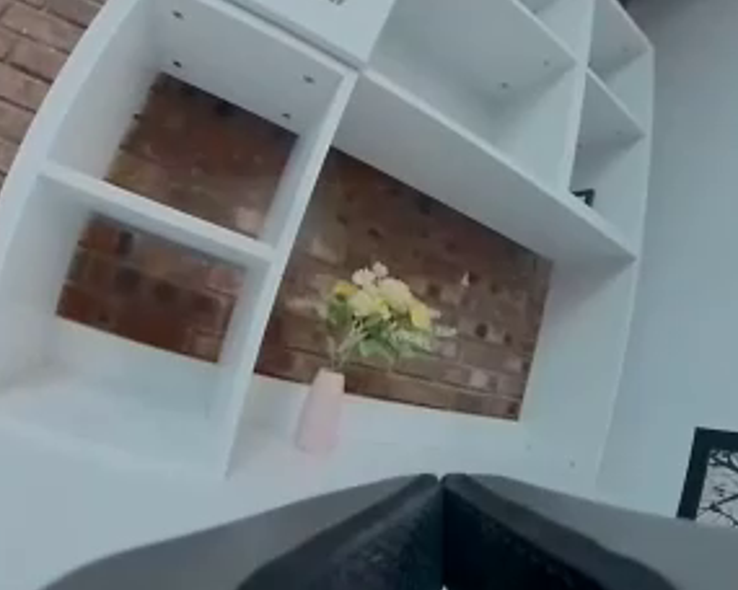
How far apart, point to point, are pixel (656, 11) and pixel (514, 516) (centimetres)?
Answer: 196.8
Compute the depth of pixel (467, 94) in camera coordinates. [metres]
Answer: 0.796
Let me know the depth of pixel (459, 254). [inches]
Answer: 35.3
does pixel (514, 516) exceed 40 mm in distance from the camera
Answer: yes
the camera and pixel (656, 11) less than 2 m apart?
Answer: yes
